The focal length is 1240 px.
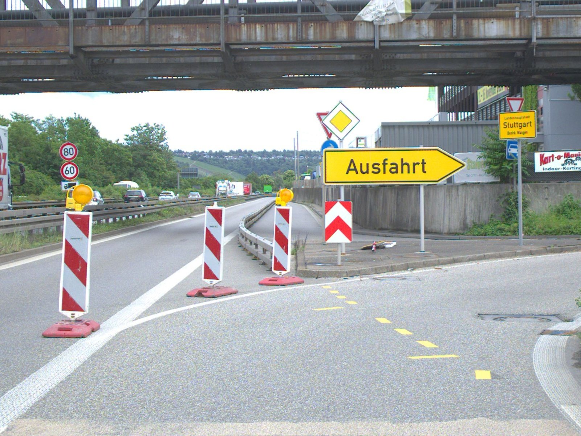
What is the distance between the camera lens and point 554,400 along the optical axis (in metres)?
9.26

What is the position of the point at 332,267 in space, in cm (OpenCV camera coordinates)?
(76, 89, 2239)

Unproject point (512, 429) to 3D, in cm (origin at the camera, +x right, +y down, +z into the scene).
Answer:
(145, 137, 814)

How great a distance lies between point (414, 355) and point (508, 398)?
8.34ft

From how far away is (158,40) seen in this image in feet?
134

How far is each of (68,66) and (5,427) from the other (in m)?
36.7

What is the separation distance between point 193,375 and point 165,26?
31.4 m

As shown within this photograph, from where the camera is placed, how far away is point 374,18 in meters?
40.1

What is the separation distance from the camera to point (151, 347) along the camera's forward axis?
12.3 meters

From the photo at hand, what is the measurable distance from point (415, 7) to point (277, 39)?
456cm

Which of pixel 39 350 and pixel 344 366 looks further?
pixel 39 350

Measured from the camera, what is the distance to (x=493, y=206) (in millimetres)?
40399

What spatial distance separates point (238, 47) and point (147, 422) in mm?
33494

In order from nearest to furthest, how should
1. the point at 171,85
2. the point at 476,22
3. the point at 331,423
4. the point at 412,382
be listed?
the point at 331,423, the point at 412,382, the point at 476,22, the point at 171,85

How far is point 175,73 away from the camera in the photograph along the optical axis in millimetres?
43269

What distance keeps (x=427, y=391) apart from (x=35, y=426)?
3099mm

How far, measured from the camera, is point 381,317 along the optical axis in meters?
15.2

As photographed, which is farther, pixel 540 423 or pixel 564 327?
pixel 564 327

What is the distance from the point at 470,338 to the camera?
1313 cm

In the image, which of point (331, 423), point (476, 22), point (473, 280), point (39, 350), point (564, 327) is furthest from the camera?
point (476, 22)

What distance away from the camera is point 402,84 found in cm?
4791

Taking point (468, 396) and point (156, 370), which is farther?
point (156, 370)

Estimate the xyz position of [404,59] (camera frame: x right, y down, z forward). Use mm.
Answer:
(3894, -5377, 42447)
